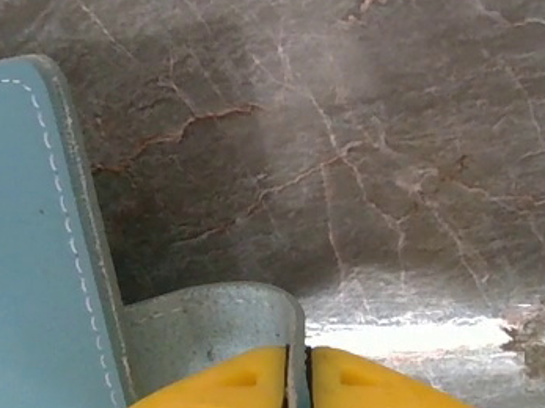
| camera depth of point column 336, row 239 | 113 millimeters |
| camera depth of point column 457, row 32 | 95 millimeters |
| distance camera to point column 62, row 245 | 92 millimeters |
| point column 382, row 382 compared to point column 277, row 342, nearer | point column 382, row 382 |
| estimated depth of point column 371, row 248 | 112 millimeters |
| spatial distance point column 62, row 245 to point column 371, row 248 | 53 millimeters |
